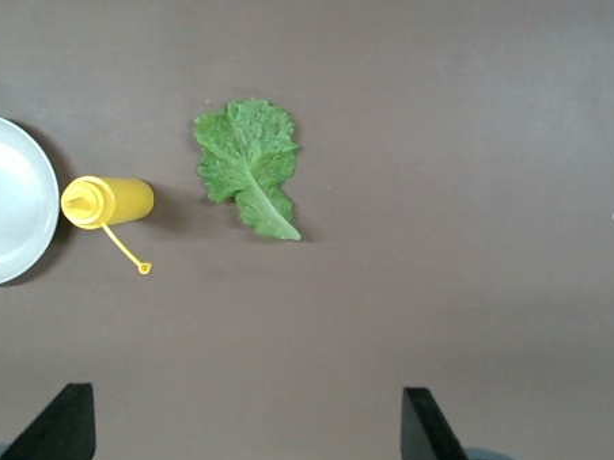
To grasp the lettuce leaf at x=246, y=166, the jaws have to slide left.
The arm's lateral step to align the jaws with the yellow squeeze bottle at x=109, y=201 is 13.5 cm left.
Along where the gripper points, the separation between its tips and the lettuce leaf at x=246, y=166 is 42.4 cm.
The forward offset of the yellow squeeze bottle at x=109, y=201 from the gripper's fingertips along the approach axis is 28.1 cm.
